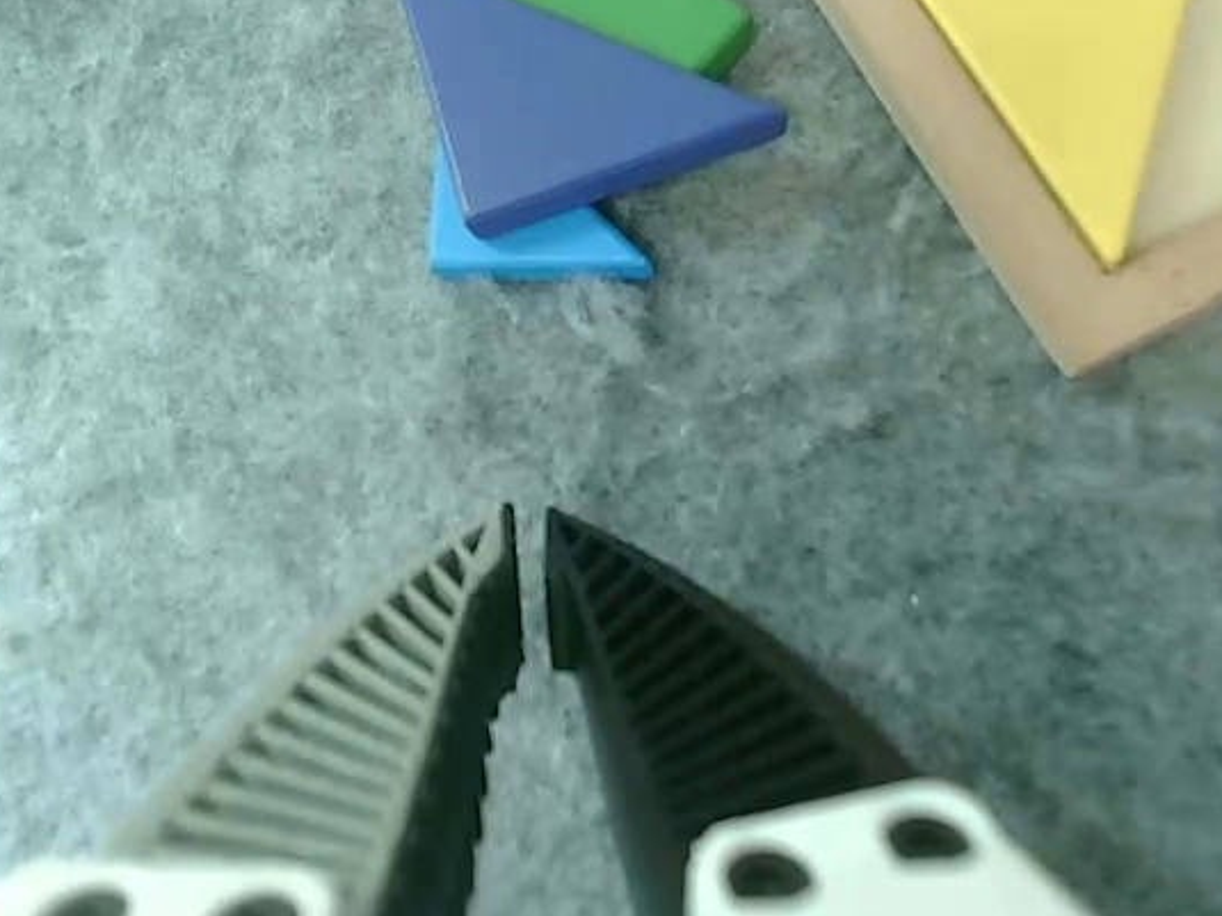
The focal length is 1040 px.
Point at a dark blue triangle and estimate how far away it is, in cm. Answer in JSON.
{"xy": [569, 110], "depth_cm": 14.2}
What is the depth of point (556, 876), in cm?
14.2
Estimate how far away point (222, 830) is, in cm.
8.1
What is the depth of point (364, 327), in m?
0.16
